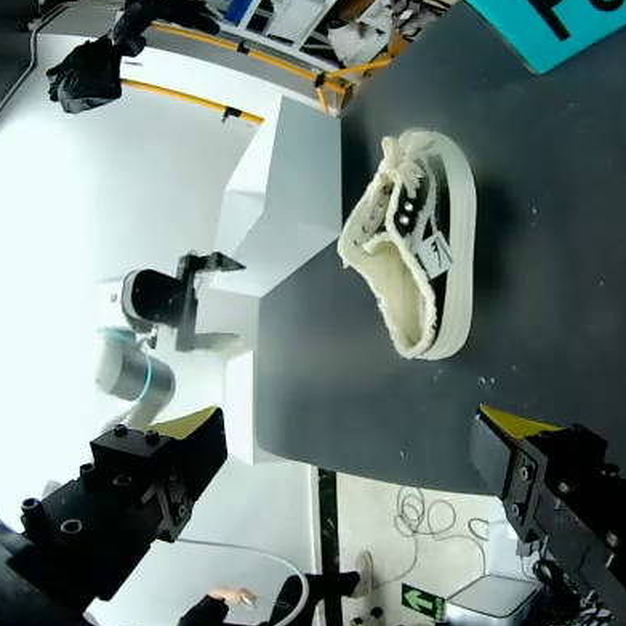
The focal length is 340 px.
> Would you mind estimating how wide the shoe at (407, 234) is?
Around 13.9 centimeters
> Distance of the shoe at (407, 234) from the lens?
Around 29.2 centimeters
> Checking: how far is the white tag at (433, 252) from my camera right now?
Around 30.0 centimeters
